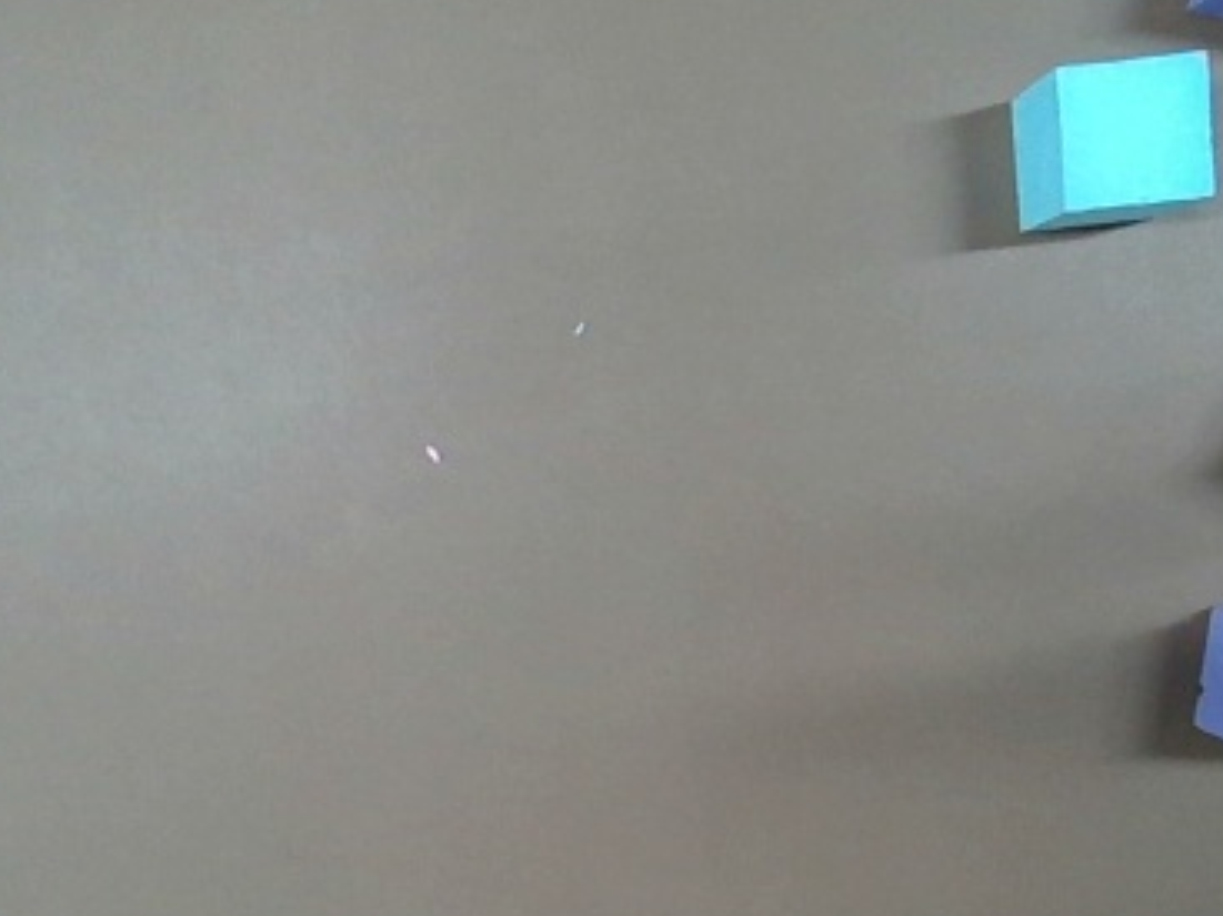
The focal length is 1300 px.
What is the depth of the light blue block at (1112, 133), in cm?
51.7
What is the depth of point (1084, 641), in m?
0.612
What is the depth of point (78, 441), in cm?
60.4
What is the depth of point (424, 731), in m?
0.620
